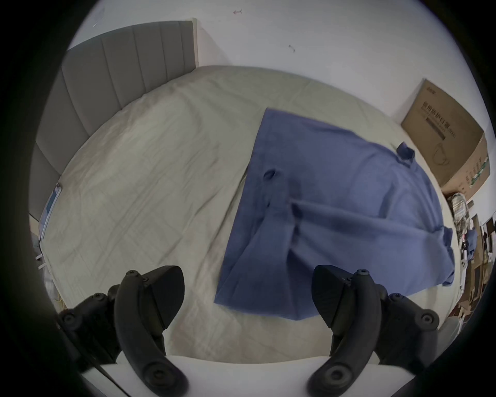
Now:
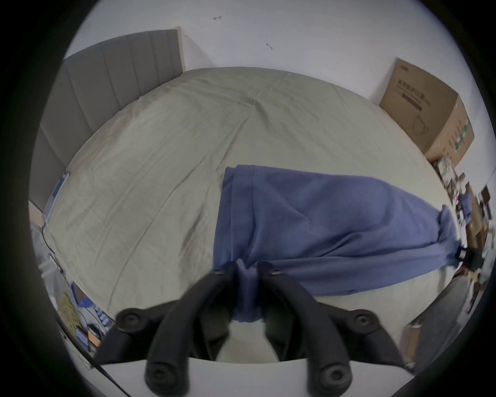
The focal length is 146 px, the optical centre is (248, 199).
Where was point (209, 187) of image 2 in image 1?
[199, 268]
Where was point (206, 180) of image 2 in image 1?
[195, 257]
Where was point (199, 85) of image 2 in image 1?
[207, 88]
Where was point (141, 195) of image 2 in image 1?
[125, 257]
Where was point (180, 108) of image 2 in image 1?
[178, 123]
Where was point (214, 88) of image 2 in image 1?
[223, 95]
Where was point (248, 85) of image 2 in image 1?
[264, 95]
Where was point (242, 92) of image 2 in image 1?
[256, 105]
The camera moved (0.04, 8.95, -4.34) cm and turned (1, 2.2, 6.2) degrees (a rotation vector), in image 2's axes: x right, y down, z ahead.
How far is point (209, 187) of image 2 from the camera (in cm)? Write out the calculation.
Match in image 1: (199, 268)
Lens distortion: too large to triangulate
Depth ≈ 16.8 cm
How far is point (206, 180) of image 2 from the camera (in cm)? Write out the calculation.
Match in image 1: (195, 257)
Lens distortion: too large to triangulate
Depth ≈ 17.4 cm
